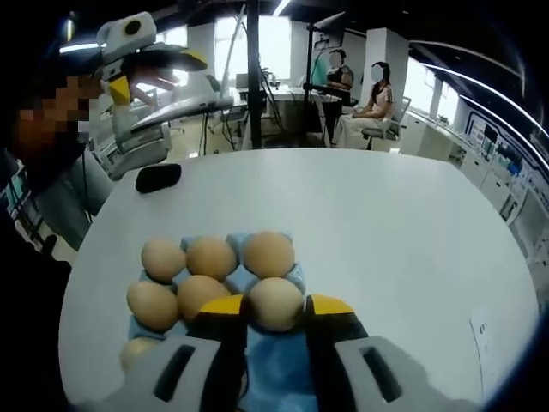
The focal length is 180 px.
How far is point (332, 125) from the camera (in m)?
1.877
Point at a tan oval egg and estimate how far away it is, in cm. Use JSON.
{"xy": [269, 255], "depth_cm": 13.1}
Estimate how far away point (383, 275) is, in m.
0.166
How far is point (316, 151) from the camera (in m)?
0.392
